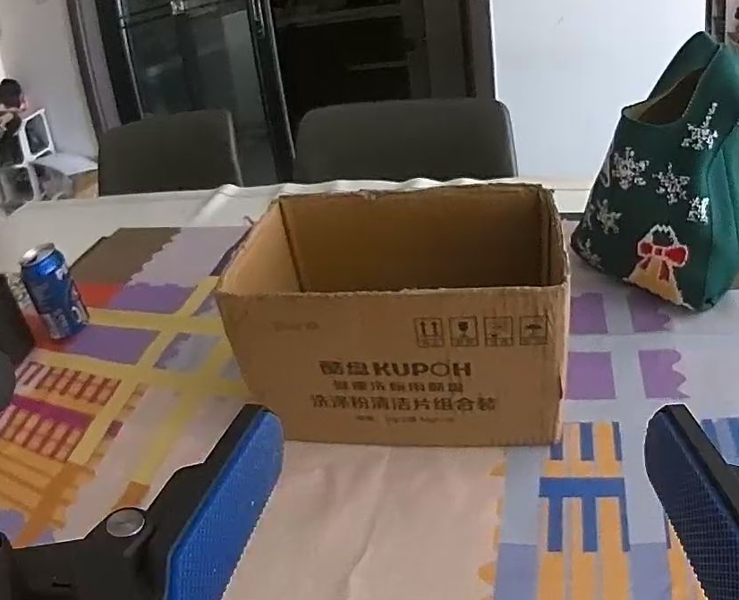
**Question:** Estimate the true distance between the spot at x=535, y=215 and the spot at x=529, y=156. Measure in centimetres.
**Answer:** About 117.7 centimetres.

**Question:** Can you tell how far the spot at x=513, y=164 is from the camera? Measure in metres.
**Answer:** 0.811 metres or so.

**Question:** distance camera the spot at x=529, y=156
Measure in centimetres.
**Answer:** Somewhere near 150.3 centimetres.

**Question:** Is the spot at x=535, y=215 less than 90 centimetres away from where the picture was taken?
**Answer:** Yes.

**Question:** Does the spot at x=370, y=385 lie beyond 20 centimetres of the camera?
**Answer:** Yes.

